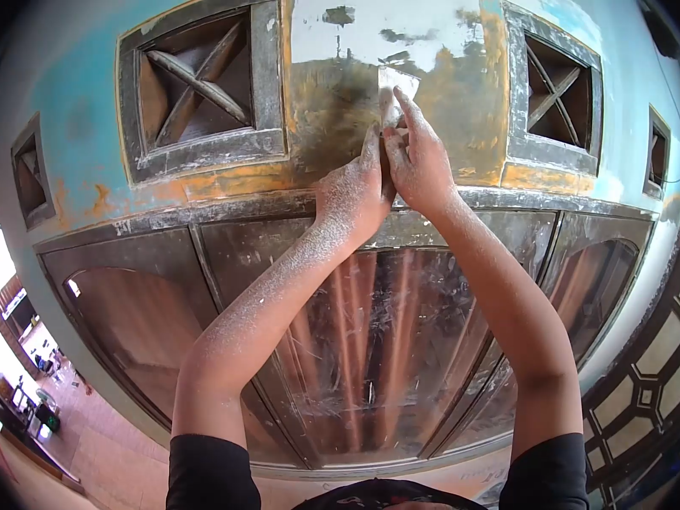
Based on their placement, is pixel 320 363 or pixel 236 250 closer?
pixel 236 250

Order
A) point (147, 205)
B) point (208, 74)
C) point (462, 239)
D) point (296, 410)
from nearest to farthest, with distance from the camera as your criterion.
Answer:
1. point (462, 239)
2. point (208, 74)
3. point (147, 205)
4. point (296, 410)

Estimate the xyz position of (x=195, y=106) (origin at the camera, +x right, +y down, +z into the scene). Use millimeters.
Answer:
(-260, -270, 364)

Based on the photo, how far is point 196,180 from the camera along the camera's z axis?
36.4 cm

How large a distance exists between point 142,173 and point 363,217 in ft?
1.285

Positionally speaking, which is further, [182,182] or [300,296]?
[182,182]

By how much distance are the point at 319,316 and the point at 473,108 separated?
702mm

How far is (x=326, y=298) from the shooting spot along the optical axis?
30.32 inches

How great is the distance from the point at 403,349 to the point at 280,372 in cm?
45.3

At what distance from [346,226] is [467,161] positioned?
242 millimetres

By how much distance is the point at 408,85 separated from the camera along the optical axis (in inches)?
10.74

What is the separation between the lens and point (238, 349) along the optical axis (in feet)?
0.821

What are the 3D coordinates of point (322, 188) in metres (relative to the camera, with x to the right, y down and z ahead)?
(-0.021, -0.080, 0.306)

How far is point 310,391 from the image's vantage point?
39.04 inches

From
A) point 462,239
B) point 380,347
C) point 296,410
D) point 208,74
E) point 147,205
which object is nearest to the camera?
point 462,239

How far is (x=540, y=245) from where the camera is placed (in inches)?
17.93

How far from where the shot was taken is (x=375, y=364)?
945mm

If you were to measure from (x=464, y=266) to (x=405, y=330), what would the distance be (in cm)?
59.4

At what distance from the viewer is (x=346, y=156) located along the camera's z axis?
14.27 inches

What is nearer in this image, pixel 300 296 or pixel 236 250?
pixel 300 296

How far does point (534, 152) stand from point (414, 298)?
1.746 feet

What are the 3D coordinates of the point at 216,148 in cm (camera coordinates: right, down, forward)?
(-19.0, -16.4, 34.6)

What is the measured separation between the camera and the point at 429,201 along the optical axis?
0.270 metres
